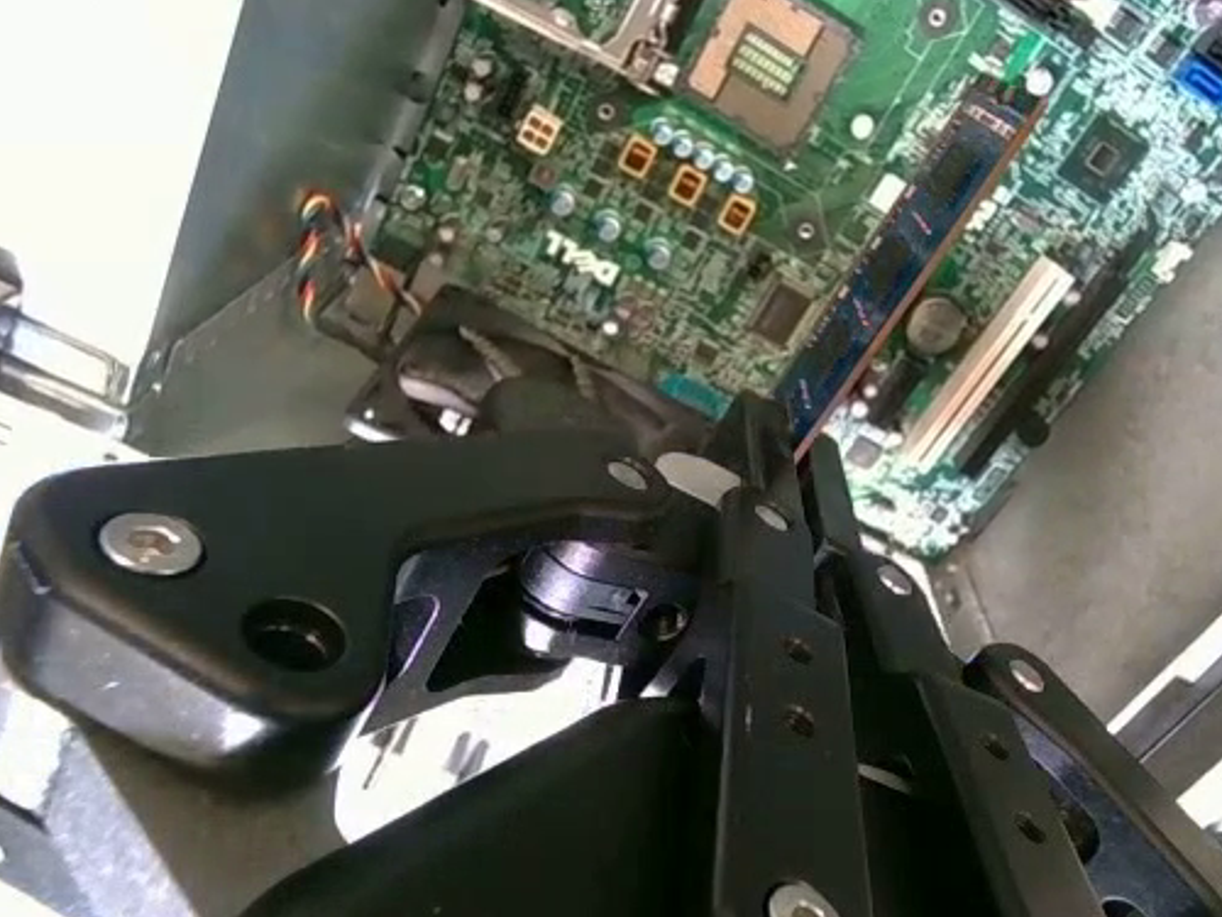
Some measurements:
In reality, the chip at x=771, y=57 is 4.0 cm wide.
The depth of the chip at x=771, y=57 is 29.8 cm.
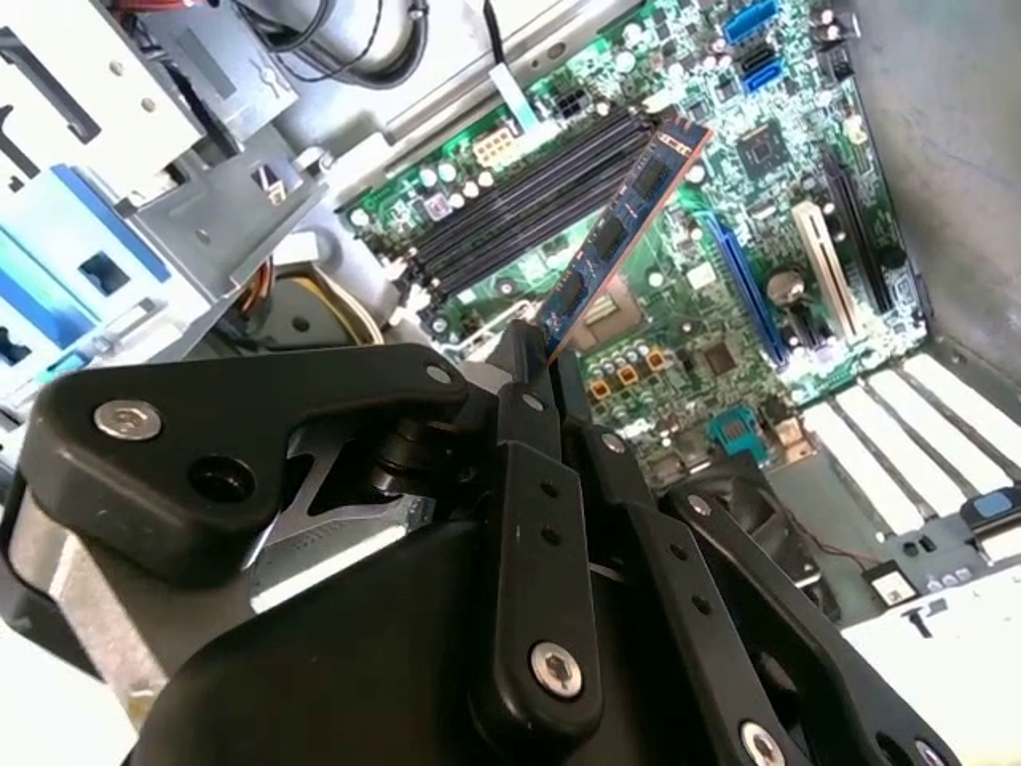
In reality, the small square chip at x=763, y=152 is 2.2 cm wide.
The depth of the small square chip at x=763, y=152 is 31.4 cm.
